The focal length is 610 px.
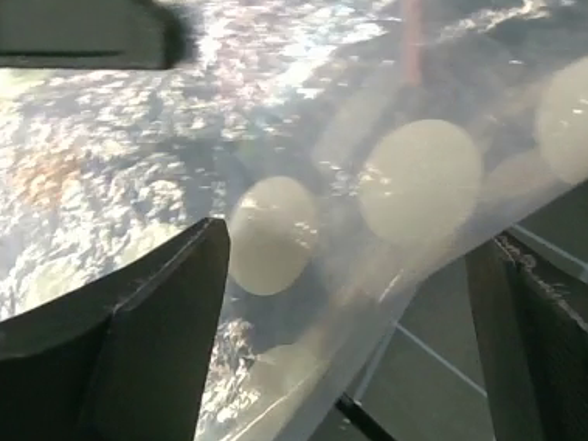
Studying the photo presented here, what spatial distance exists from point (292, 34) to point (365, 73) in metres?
0.022

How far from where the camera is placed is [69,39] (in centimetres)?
17.4

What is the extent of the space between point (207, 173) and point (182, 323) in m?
0.060

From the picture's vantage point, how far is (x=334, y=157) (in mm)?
146

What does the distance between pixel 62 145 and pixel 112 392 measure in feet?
0.399

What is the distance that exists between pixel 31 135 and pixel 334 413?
0.361 m

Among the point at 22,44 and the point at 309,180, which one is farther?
the point at 22,44

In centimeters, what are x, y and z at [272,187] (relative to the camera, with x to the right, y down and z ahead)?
(-0.5, -0.9, 15.8)

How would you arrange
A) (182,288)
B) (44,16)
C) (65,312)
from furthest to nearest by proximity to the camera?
(44,16)
(182,288)
(65,312)

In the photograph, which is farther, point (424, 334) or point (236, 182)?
point (424, 334)

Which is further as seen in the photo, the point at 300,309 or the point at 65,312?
the point at 300,309

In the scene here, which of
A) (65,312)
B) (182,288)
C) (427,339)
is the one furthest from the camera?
(427,339)

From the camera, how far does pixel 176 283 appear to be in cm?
11.2

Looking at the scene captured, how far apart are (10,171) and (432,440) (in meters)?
0.341

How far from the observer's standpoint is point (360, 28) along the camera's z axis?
5.47 inches

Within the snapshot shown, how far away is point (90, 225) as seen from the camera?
0.189 m

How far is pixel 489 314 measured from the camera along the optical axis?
128mm

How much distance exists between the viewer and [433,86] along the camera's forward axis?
134 millimetres

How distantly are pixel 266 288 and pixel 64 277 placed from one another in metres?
0.067

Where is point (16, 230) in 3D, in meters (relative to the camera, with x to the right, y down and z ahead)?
(-0.086, 0.003, 0.199)

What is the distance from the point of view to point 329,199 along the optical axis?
0.149 metres

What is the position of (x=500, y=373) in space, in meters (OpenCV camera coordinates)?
(0.041, 0.030, 0.119)

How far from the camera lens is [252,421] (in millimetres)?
179
